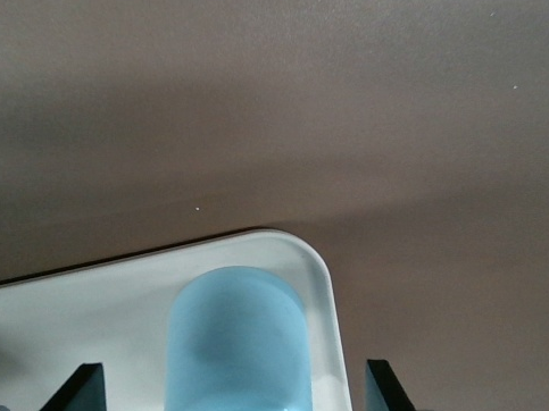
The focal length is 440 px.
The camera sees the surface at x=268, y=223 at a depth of 226 mm.
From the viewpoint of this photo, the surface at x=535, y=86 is 218 mm away.
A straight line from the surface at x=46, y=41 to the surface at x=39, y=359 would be 164 mm long.
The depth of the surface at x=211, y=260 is 227 mm.
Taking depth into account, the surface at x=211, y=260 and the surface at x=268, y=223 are 35 mm apart.
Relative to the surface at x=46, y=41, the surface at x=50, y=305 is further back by 38 mm.
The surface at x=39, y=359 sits 234 mm from the camera.
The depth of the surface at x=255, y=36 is 197 mm.
